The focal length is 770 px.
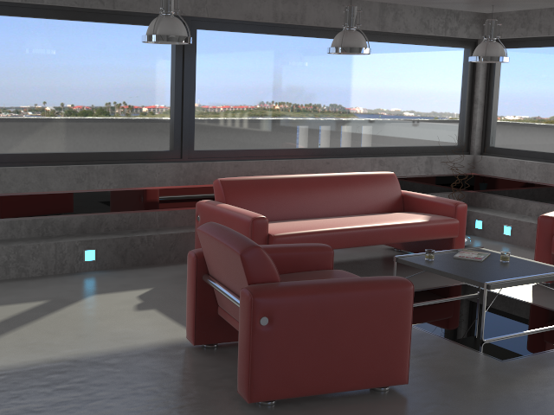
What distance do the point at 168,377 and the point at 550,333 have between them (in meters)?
2.98

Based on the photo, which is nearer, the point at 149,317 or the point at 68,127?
the point at 149,317

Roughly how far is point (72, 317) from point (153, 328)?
0.66 meters

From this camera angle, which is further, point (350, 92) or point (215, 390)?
point (350, 92)

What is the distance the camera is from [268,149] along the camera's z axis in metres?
8.56

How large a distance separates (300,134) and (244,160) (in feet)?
2.76

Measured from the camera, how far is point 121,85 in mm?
7532

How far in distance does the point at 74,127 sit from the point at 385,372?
13.8ft

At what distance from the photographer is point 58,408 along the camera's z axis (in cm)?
410

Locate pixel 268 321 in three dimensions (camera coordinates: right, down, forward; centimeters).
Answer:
(-5, 62, 417)

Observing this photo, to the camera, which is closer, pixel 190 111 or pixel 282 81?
pixel 190 111

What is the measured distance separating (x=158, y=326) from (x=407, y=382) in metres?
1.91

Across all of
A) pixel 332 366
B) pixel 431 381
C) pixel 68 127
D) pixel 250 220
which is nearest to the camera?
pixel 332 366

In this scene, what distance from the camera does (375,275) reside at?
7.48 m

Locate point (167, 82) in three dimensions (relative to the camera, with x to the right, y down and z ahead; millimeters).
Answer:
(-1124, -1285, 7803)

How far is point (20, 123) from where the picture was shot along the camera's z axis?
7024mm

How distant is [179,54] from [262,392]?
4491 millimetres

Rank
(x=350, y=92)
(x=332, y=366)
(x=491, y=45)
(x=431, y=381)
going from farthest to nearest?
(x=350, y=92) → (x=491, y=45) → (x=431, y=381) → (x=332, y=366)

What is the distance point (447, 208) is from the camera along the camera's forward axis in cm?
795

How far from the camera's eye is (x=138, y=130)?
7.70 metres

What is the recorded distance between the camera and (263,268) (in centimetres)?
431

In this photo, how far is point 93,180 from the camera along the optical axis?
7357mm

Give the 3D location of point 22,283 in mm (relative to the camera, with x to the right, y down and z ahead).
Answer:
(-2231, 664, 6597)
